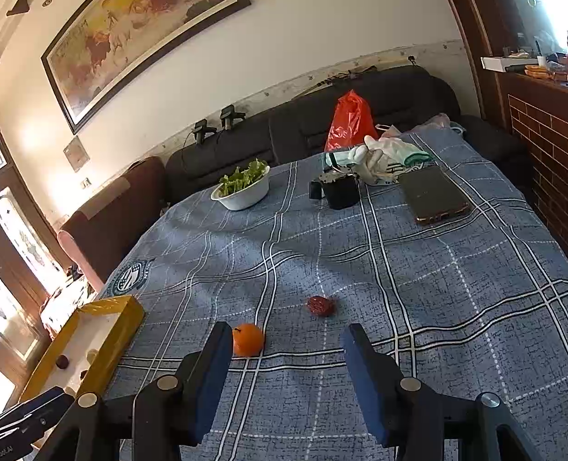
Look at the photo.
At what distance from the camera does the spot at [355, 235] appear? Give it in cm.
Somewhere near 38.4 centimeters.
which one closer to camera, the spot at [221, 56] or the spot at [76, 123]?
The spot at [221, 56], I think.
Distance of the spot at [240, 157] relative to the spot at [221, 56]? Give it in cm.
Around 72.4 centimeters, point to point.
What's the z-distance of the spot at [240, 157] from the camera? Give it in cm.
163.3 centimeters or so.
